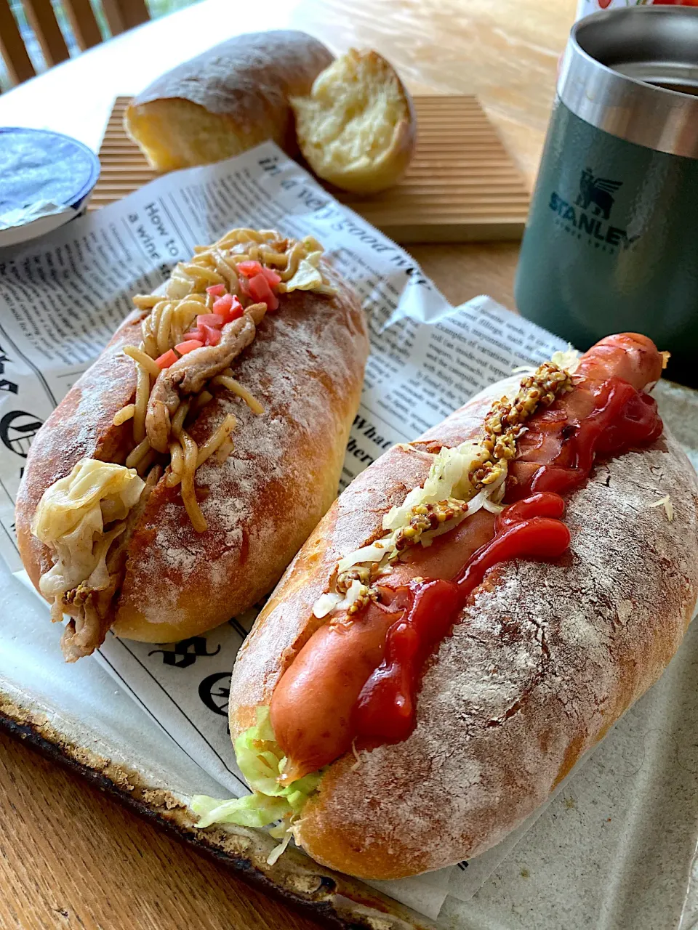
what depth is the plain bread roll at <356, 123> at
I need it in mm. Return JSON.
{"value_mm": 471}

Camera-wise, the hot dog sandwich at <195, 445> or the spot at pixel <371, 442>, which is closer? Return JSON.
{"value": "hot dog sandwich at <195, 445>"}

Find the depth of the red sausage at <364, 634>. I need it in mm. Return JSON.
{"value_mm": 254}

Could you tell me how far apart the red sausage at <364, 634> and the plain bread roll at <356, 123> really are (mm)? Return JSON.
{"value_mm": 285}

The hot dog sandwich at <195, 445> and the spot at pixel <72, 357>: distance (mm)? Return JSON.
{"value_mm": 92}

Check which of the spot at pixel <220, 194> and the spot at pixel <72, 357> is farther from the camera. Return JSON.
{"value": "spot at pixel <220, 194>"}

